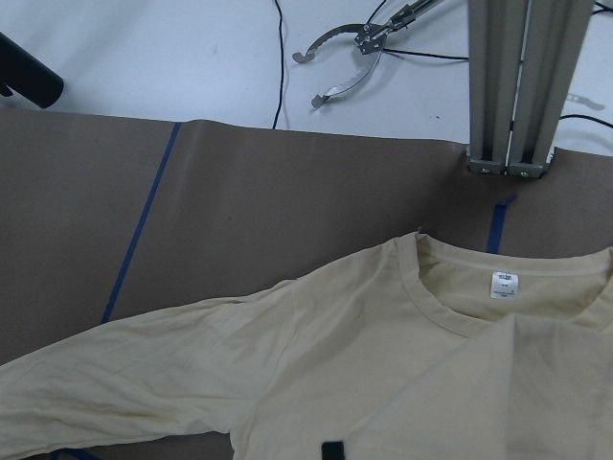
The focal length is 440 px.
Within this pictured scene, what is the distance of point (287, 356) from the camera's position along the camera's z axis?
429 millimetres

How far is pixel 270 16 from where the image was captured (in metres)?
0.730

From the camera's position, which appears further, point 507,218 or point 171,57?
point 171,57

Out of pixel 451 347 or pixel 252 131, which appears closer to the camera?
pixel 451 347

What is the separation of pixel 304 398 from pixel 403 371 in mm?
96

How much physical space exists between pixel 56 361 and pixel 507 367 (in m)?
0.489

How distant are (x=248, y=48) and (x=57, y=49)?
0.455 metres

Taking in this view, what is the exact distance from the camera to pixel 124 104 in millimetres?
776

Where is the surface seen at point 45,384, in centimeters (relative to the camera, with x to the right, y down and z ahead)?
(-30.3, 18.1, 51.0)

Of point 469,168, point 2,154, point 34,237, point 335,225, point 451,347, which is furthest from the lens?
point 2,154

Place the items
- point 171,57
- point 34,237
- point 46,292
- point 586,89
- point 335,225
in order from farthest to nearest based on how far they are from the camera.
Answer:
point 171,57 → point 34,237 → point 46,292 → point 586,89 → point 335,225

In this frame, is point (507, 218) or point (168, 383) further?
point (168, 383)

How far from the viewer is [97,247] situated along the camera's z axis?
1.821 feet

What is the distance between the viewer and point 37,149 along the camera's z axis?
0.655 m

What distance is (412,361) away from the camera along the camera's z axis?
15.37 inches

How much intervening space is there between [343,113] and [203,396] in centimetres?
40.3

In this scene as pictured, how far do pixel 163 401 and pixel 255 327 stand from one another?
12.4cm

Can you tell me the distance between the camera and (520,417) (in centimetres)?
32.1

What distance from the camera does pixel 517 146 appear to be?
36.3 centimetres

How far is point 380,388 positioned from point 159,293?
0.873 ft

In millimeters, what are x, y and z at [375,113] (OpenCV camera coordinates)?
(93, -156, 602)

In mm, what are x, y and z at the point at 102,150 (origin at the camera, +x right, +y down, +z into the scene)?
(-282, -106, 607)

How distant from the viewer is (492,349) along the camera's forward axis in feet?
0.880
